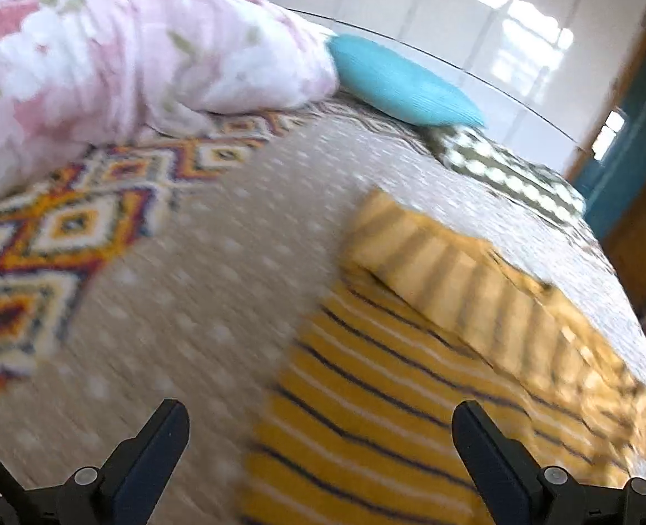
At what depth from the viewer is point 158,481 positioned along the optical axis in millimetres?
71

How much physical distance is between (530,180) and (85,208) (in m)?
0.864

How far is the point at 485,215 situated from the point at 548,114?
1815mm

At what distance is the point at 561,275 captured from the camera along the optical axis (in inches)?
20.54

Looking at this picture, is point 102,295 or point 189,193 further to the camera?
point 189,193

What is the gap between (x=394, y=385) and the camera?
0.783 ft

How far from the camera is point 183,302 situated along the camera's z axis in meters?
0.243

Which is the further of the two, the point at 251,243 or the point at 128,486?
the point at 251,243

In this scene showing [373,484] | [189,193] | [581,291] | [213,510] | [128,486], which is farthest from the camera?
[581,291]

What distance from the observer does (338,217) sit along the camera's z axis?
0.403 meters

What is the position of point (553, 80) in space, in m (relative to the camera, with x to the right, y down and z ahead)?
(1.407, -1.189, 1.553)

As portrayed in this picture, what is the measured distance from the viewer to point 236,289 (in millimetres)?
271

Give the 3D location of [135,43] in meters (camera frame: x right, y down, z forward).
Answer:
(-0.214, -0.265, 0.296)

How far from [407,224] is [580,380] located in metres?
0.287

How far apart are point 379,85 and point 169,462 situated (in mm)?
809

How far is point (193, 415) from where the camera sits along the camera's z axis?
181mm

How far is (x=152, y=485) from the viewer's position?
0.220 feet

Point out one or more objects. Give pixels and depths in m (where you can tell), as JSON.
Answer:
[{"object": "teal pillow", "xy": [396, 82], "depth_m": 0.700}, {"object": "pink floral duvet", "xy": [63, 84]}, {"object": "bright diamond-pattern blanket", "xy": [19, 278]}, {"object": "green patterned pillow", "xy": [507, 173], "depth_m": 0.702}, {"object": "beige dotted quilt", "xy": [191, 278], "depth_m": 0.263}]
